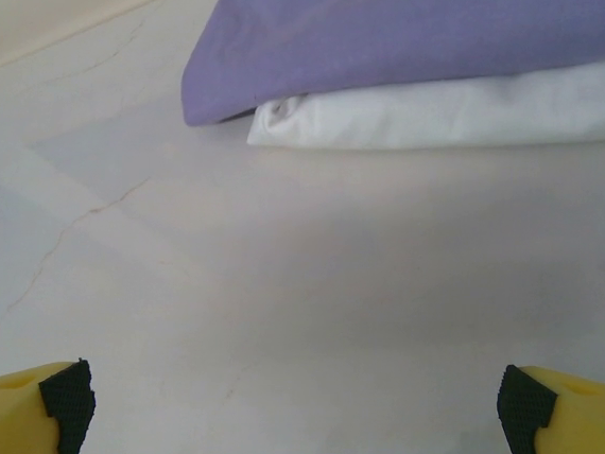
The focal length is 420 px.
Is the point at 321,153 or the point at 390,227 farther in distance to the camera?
the point at 321,153

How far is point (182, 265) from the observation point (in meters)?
0.223

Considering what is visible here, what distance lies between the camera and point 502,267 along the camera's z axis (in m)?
0.165

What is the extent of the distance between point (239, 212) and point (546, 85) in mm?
152

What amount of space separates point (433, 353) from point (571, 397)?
0.085m

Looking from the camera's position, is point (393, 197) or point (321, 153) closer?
point (393, 197)

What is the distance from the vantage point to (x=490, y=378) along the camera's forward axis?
0.148 meters

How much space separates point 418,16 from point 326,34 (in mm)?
44

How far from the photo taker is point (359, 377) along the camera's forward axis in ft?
0.539

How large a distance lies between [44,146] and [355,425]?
1.066 feet

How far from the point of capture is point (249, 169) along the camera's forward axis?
0.239 m

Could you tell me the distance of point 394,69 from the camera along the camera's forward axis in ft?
0.611

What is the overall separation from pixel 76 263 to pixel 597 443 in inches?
10.42

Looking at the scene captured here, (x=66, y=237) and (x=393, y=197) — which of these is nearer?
(x=393, y=197)

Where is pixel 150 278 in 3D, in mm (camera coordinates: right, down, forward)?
(-84, 28, 226)

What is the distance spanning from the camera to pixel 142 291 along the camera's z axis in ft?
0.735

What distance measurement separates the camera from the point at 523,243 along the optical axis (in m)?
0.166

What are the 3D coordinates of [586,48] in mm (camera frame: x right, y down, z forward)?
(107, -68, 161)

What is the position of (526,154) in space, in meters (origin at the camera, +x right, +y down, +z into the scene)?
(0.097, -0.031, 0.183)

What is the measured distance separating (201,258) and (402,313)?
10.9 centimetres

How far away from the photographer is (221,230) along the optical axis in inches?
8.84

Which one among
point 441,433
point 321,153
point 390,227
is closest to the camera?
point 441,433

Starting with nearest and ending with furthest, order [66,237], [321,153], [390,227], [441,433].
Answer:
[441,433] → [390,227] → [321,153] → [66,237]
